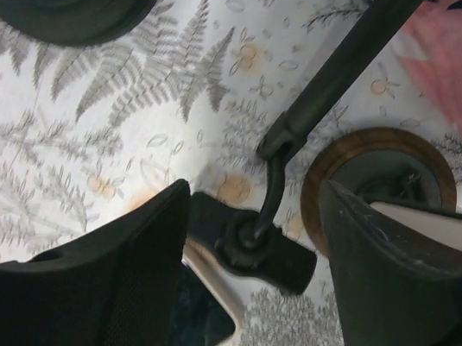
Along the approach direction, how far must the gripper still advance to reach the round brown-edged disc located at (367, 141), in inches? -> 2.3 inches
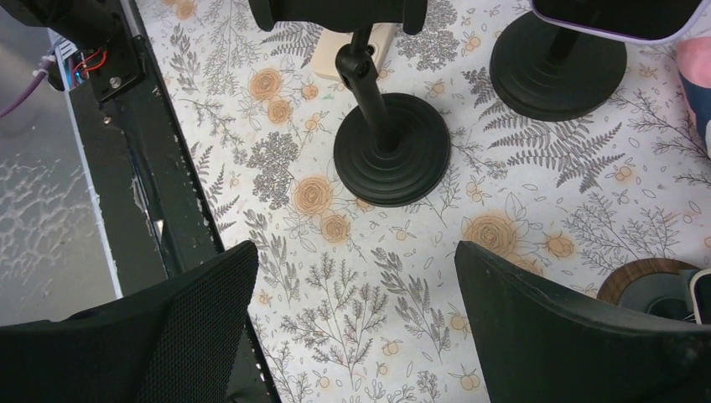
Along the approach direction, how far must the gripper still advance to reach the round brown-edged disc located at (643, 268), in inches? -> 2.4 inches
